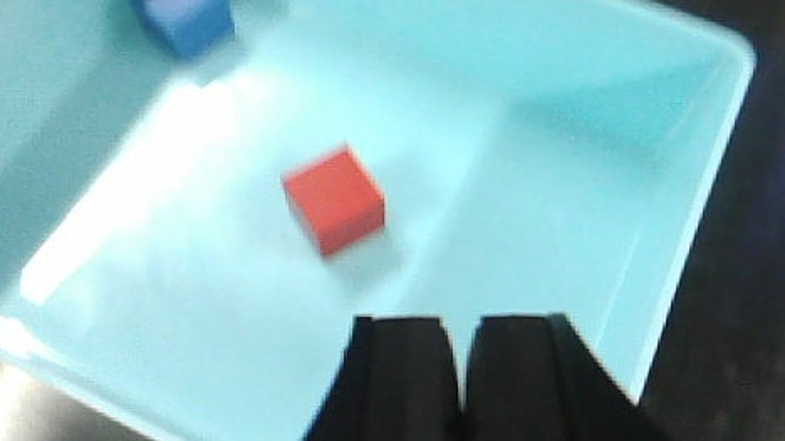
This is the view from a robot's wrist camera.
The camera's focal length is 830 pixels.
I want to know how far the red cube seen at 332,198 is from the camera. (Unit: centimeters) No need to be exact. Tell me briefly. 38cm.
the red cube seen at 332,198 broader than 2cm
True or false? true
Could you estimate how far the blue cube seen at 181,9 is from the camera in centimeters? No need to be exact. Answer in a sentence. Its depth is about 43cm.
